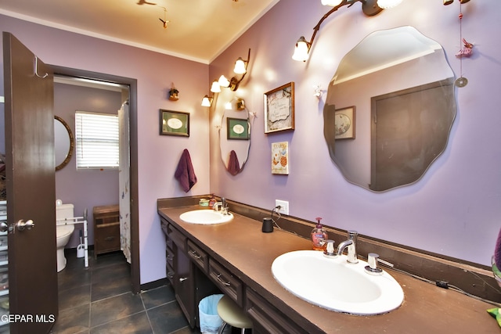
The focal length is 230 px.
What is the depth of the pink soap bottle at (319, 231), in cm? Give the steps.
Edges: (318, 217), (320, 250)
Physical size ≈ 17.1 cm
Size in the image = sqrt((320 - 318)^2 + (250 - 217)^2) = 33 px
Distance = focal length * physical size / size in the image = 230 * 17.1 / 33 = 119.2 cm
